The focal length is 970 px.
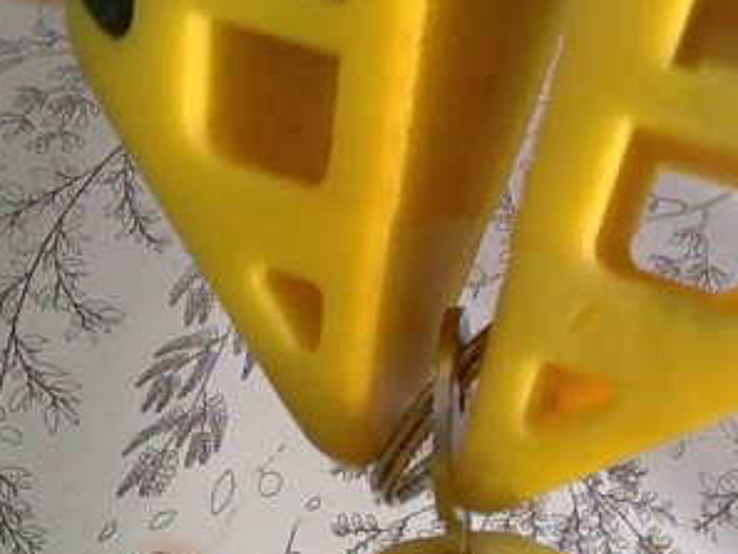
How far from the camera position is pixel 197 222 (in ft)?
0.227

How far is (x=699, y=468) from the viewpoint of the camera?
0.832 feet

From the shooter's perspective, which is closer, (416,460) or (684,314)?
(684,314)

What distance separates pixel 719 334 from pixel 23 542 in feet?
0.667

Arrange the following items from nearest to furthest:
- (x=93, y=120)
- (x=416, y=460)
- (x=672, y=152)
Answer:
(x=672, y=152) < (x=416, y=460) < (x=93, y=120)

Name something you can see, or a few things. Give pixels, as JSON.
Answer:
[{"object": "key", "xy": [453, 515]}, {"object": "ring", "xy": [436, 413]}]

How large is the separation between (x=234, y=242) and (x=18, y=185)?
23.5 centimetres

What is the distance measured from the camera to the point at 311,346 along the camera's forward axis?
2.76 inches

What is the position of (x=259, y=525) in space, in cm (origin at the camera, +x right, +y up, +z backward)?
(-2.5, -5.8, -23.3)

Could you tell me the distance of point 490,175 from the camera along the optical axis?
0.267ft

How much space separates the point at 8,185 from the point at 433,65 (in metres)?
0.247

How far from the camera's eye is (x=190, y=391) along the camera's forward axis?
25.2 centimetres

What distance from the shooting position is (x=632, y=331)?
0.192 ft

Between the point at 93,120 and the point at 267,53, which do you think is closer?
the point at 267,53

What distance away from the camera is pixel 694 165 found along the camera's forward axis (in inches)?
2.14

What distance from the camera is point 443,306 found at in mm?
80

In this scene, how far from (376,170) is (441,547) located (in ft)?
0.139

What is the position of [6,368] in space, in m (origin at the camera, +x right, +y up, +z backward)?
(-0.090, -0.023, -0.250)
